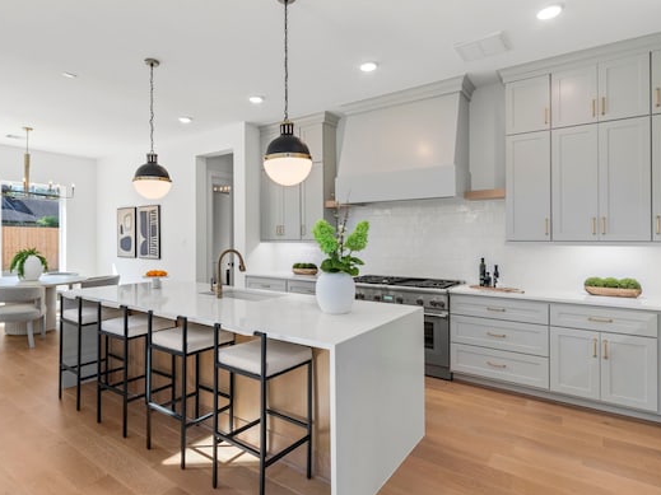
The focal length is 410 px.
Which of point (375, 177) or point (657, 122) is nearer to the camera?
point (657, 122)

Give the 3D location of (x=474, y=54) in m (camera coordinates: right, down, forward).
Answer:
(1.14, -1.54, 3.26)

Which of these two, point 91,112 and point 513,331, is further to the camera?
point 91,112

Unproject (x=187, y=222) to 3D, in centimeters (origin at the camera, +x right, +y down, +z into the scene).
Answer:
(-210, -38, 587)

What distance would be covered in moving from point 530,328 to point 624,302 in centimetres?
66

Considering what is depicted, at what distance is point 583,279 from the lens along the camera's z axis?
3627 millimetres

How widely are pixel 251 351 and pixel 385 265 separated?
110 inches

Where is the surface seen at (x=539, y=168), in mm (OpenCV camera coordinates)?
(1764, -672, 3528)

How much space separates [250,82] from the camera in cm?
379

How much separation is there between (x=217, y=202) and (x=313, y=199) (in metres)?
2.35

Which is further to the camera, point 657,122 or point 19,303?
point 19,303

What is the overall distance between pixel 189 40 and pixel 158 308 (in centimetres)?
199

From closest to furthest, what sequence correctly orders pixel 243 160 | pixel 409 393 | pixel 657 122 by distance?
pixel 409 393
pixel 657 122
pixel 243 160

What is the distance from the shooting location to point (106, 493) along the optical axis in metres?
2.07

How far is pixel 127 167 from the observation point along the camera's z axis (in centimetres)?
674

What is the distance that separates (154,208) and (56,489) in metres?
4.81

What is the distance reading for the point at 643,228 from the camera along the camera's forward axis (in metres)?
3.13

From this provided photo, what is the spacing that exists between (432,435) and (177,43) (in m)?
3.37

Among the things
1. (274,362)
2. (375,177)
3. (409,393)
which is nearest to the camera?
(274,362)

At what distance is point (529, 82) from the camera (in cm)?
355

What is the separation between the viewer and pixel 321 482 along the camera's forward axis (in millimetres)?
2222

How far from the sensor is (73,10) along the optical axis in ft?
8.27

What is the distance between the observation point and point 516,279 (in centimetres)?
394
